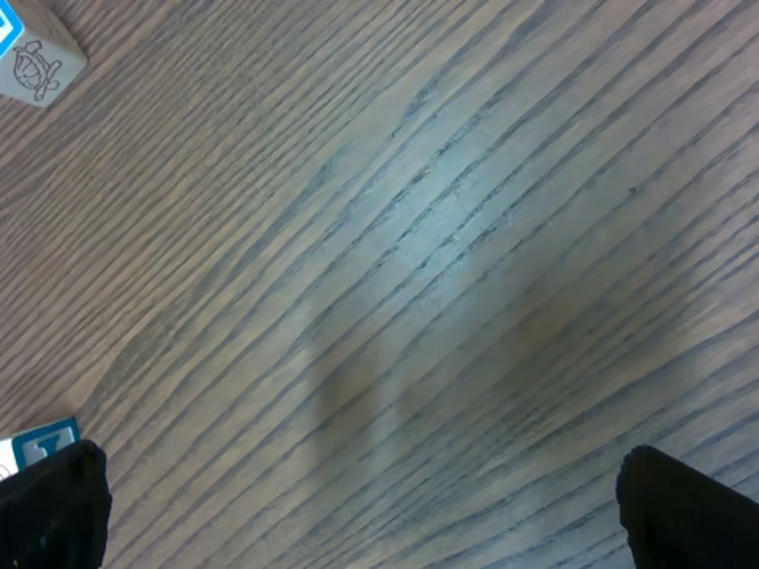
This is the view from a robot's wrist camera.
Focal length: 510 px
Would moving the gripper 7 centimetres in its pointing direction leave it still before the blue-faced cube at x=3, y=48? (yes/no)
Yes
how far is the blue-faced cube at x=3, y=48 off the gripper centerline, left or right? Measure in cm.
13.9 centimetres left
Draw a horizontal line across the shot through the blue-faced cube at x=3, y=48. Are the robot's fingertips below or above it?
Below
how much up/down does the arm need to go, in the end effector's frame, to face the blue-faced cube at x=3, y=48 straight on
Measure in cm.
7.2 centimetres up
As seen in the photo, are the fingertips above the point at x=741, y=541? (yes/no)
Yes
